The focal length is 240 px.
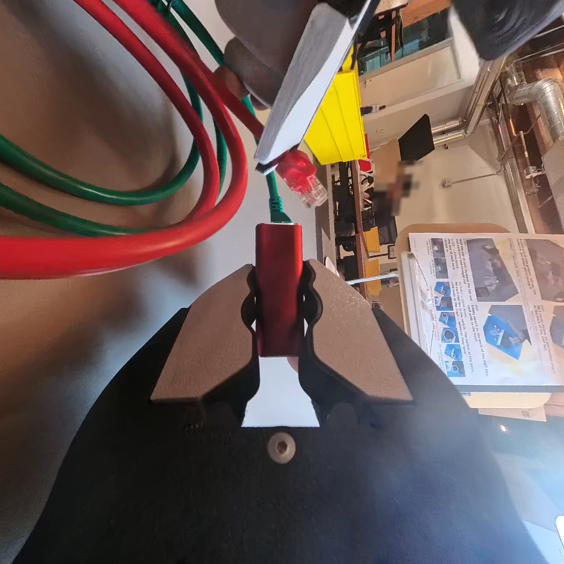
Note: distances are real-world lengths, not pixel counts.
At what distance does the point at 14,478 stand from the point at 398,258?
518 millimetres

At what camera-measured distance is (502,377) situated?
0.406 metres

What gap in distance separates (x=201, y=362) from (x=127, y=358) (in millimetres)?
57

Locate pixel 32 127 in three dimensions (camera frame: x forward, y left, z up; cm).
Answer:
(8.4, 8.9, 5.5)

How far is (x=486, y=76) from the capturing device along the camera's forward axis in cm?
339.3

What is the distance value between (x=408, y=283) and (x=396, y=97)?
18.833 ft

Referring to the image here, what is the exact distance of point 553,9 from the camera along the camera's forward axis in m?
0.109

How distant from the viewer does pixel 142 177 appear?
0.402ft

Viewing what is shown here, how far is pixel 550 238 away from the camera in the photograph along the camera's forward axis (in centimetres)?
47.2

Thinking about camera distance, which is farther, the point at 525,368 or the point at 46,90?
the point at 525,368

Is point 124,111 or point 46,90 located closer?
point 46,90

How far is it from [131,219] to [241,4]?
98 mm

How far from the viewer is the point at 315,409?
0.338 m

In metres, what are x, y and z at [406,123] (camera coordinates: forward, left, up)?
(4.586, -2.411, 3.066)

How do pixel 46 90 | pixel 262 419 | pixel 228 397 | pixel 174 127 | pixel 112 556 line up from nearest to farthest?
1. pixel 112 556
2. pixel 228 397
3. pixel 46 90
4. pixel 174 127
5. pixel 262 419

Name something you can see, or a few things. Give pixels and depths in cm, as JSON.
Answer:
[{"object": "red switch", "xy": [278, 293], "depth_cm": 11.1}]

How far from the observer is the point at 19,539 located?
0.072 m

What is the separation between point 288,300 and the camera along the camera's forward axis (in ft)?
0.364
